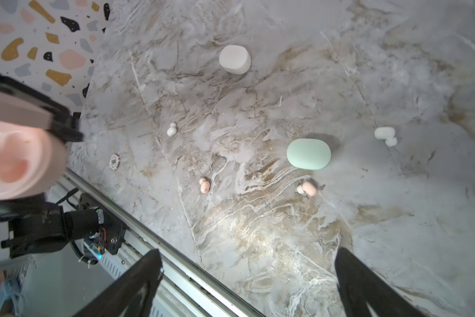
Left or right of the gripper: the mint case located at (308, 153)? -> right
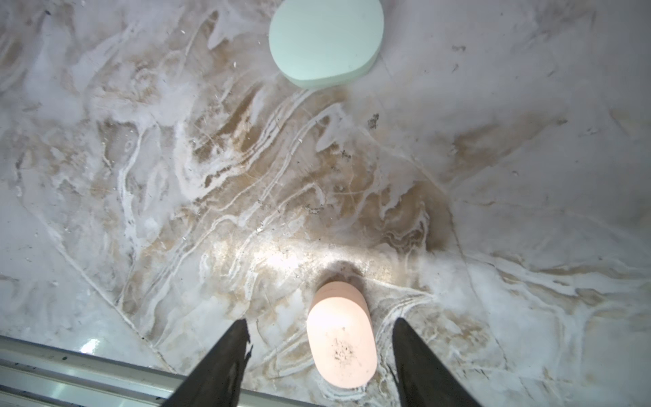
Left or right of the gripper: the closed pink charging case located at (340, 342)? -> right
